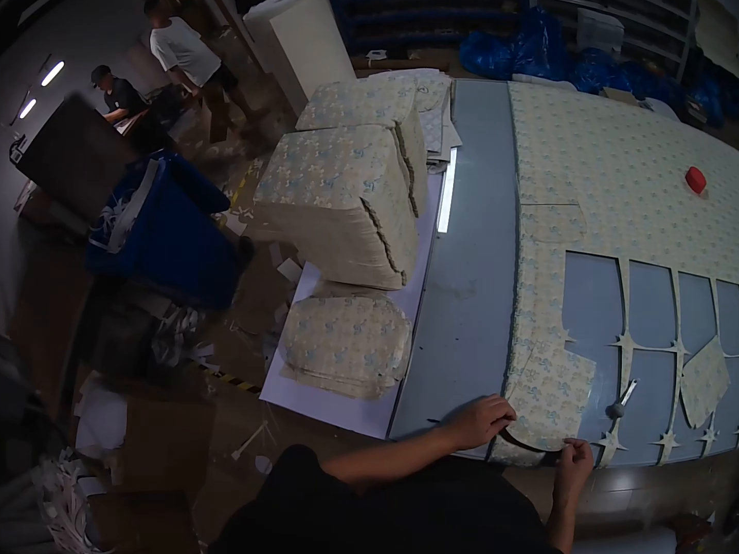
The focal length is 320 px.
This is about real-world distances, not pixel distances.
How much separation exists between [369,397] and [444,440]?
0.188 m

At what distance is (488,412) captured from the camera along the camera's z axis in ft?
1.656

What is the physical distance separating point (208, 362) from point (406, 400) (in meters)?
1.620

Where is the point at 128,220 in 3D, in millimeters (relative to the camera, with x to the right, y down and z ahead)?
(-1270, -297, 1294)

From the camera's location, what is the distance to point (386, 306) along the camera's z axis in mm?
663

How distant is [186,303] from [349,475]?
1971mm

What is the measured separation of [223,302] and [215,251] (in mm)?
330

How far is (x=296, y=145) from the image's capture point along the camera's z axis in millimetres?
510

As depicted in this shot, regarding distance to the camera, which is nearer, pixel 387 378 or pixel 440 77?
pixel 387 378

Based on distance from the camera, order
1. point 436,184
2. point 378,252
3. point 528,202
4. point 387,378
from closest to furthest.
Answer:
point 378,252, point 387,378, point 528,202, point 436,184

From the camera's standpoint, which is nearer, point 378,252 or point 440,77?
point 378,252

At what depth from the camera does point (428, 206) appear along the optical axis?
77.7 centimetres

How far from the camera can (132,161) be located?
1440 mm

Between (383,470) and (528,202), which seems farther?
(528,202)

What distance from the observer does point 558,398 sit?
52.0 cm

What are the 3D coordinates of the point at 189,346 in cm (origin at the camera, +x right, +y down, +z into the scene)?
(-123.3, 49.2, 189.0)

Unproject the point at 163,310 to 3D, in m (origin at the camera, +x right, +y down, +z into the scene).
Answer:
(-1.472, 0.252, 1.918)

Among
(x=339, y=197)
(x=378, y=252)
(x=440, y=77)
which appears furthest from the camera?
(x=440, y=77)

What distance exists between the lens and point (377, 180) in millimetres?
442

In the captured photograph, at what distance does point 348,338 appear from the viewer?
2.100 ft

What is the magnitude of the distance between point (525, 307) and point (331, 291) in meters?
0.435

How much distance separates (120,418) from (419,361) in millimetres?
1321

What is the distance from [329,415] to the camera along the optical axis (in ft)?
2.065
